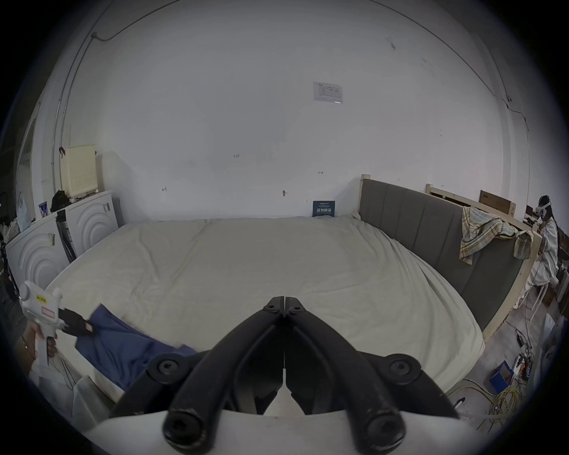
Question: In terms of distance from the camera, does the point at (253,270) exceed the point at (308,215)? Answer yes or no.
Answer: No.

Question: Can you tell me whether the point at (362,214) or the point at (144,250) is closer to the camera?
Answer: point at (144,250)

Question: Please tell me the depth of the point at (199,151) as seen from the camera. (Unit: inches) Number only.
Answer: 41.9

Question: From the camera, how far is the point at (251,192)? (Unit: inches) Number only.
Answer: 47.5

